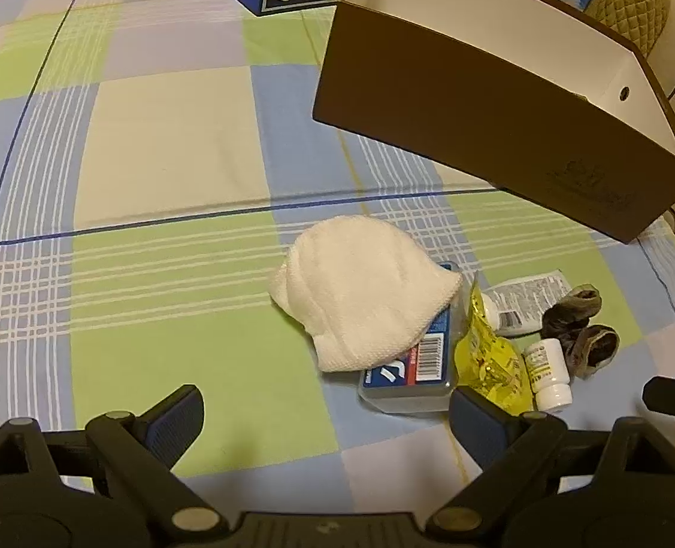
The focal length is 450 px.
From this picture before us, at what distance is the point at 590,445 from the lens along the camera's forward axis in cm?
8.2

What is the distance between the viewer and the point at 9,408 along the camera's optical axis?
0.20m

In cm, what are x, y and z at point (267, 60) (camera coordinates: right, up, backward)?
(-6.8, 21.2, -40.3)

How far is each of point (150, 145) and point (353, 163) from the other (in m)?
0.16

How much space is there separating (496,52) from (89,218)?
500 millimetres

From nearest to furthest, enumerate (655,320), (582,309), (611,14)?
(582,309) < (655,320) < (611,14)

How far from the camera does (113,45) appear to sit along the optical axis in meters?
0.38

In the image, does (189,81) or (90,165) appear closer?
(90,165)

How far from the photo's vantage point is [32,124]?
0.31 m

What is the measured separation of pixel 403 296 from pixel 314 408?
0.09 m

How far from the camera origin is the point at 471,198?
1.203ft

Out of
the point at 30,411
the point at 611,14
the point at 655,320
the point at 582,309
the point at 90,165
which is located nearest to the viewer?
the point at 30,411

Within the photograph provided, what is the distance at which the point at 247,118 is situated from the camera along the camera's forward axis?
1.168 ft

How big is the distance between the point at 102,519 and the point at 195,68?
1.353 ft

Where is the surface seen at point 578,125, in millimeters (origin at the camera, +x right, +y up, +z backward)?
(188, 116, -299)

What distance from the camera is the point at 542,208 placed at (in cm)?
38.4

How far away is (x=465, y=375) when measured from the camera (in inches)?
8.65

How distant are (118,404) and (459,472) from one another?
8.11 inches

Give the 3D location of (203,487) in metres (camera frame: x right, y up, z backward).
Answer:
(-0.072, -0.116, -0.215)

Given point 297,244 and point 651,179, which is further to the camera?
point 651,179

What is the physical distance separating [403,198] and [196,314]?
0.18m

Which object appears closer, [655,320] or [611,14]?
[655,320]

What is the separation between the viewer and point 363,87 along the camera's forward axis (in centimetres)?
33.0
